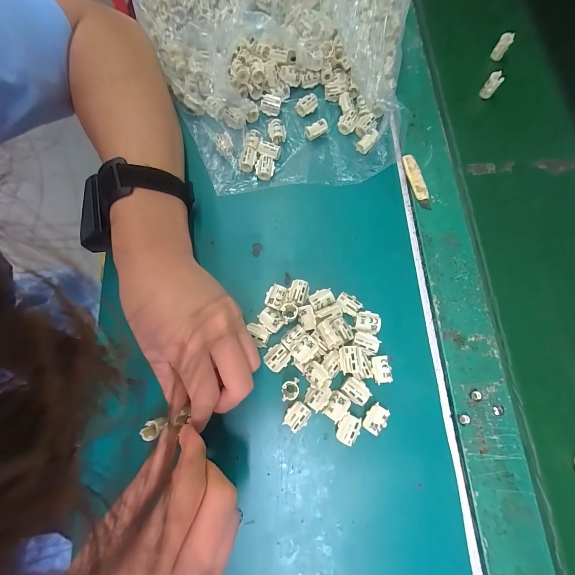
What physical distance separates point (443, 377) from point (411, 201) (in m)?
0.171

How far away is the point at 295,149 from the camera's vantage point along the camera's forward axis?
0.308 m

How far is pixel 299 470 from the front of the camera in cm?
23.4

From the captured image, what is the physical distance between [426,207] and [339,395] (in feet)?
0.658

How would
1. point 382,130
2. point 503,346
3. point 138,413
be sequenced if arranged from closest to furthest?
point 138,413 < point 503,346 < point 382,130

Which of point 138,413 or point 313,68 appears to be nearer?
point 138,413

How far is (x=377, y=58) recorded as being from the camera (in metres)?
0.252

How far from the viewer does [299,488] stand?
230 mm

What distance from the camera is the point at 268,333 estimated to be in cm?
25.3

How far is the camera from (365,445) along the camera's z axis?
0.238 meters

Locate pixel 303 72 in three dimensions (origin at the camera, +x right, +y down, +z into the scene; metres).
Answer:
(0.018, -0.232, 0.311)

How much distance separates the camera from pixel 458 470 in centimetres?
22.9

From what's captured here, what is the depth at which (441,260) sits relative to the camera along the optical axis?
0.273 meters

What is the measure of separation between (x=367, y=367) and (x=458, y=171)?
22.7 centimetres

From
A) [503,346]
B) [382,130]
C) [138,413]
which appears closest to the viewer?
[138,413]

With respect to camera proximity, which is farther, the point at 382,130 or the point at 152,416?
the point at 382,130

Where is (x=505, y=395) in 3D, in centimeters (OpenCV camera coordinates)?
(18.3, 9.0, 24.0)

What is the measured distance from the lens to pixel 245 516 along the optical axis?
0.743ft

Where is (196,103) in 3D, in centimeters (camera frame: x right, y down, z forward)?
(-9.8, -19.7, 31.1)

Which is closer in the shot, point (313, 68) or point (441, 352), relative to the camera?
point (441, 352)

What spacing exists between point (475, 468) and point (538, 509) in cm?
5.2

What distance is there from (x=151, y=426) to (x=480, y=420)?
0.266m

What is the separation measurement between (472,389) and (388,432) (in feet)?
0.262
